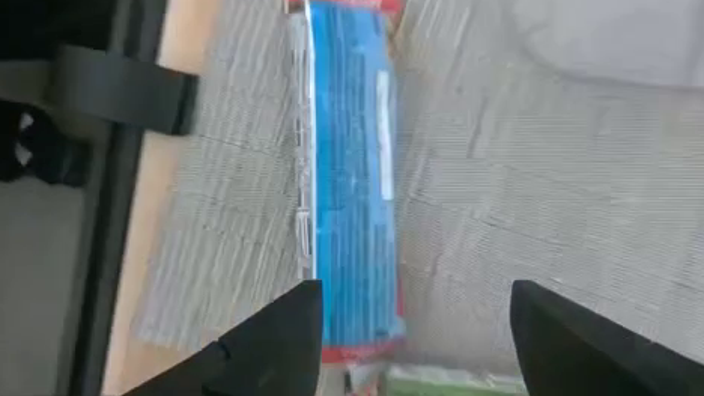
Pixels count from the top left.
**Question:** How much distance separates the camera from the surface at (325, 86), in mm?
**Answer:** roughly 179 mm

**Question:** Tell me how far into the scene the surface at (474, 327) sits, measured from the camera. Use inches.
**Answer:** roughly 7.4 in

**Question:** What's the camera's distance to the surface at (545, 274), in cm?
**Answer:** roughly 18.6 cm

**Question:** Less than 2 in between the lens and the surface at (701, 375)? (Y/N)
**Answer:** N

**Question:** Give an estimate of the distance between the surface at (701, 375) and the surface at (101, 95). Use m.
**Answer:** roughly 0.216 m

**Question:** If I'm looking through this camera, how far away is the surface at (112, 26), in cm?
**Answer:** roughly 21.8 cm

